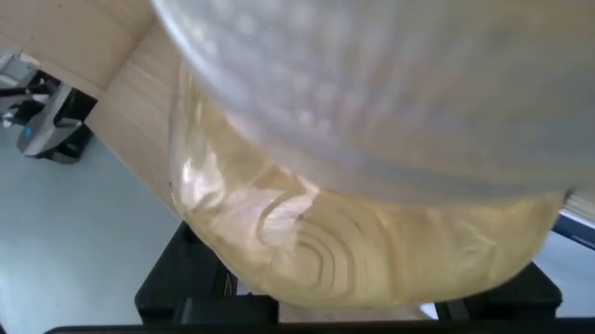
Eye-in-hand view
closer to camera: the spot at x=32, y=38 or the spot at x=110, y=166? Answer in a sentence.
Measured from the camera, the closer of the spot at x=32, y=38 and the spot at x=110, y=166 is the spot at x=32, y=38.
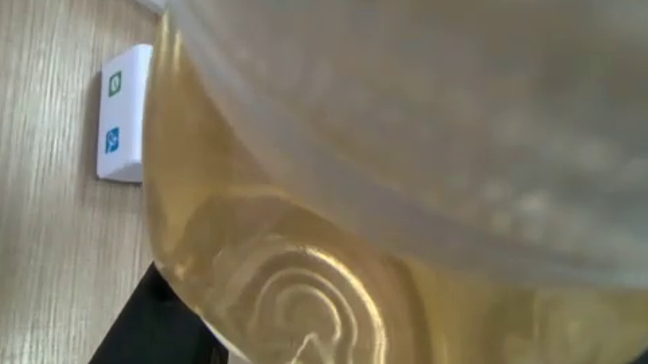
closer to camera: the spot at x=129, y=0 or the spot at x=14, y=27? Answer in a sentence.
Measured from the camera, the closer of the spot at x=129, y=0 and the spot at x=14, y=27 is the spot at x=14, y=27.
